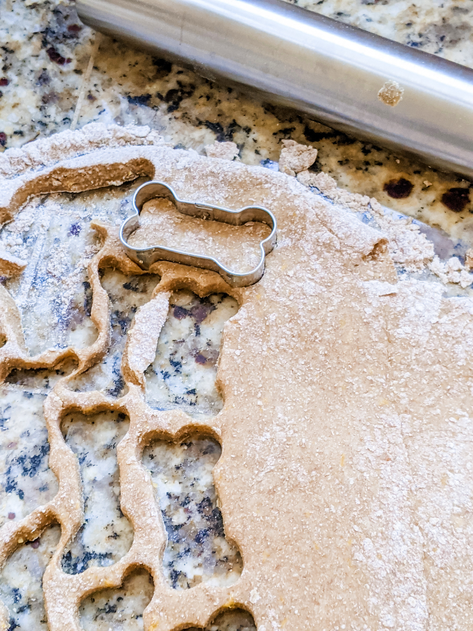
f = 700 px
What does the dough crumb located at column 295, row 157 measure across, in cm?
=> 1.8
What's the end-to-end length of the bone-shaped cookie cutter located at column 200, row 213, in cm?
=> 7.6
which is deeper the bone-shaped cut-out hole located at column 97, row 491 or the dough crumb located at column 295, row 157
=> dough crumb
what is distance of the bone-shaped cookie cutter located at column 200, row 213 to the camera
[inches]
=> 14.3
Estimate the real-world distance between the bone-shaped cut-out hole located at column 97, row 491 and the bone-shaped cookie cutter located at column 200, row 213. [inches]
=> 5.8
